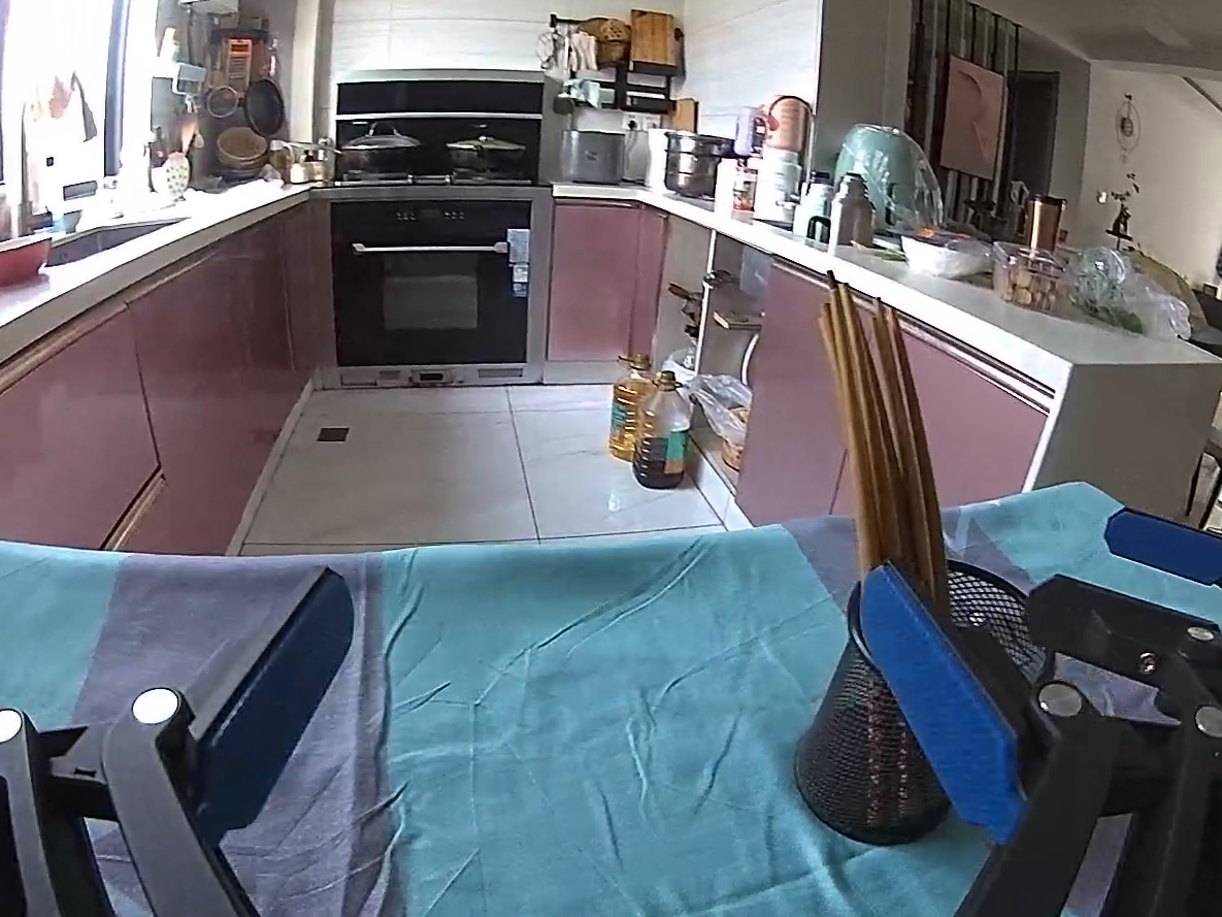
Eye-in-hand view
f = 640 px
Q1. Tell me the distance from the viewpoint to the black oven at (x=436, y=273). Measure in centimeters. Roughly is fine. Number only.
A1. 222

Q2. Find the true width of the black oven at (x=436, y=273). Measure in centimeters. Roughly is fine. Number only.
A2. 80

